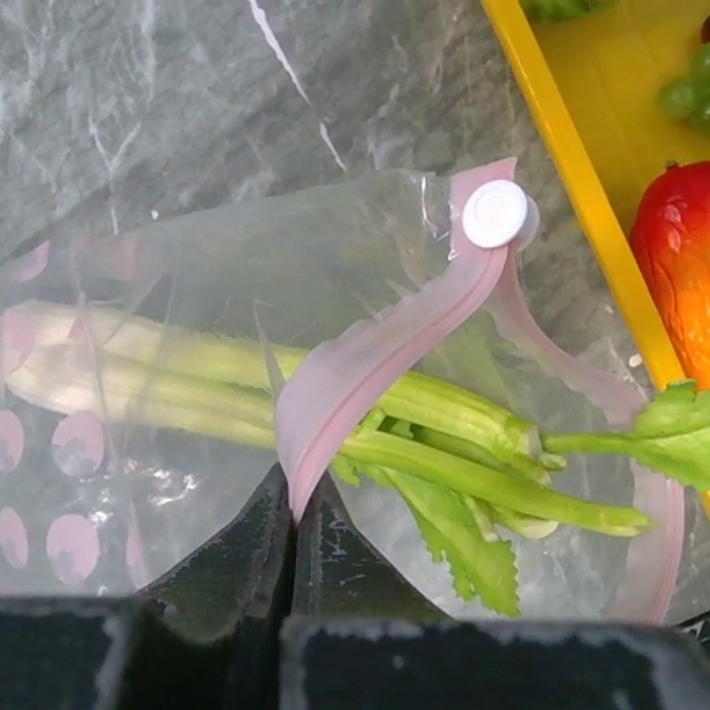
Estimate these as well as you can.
Operator: Pulling the leaf toward the side edge of the photo it's farthest from: right or left?
Robot: Left.
Operator: Turn the photo upside down with a half-turn. Is the leaf then to the right or left of the white slider?
Robot: Left.
Operator: Which side should I shove the yellow tray near (583,180) from, right or left, so it slides out of the frame across the more distant side edge?
Robot: Right.
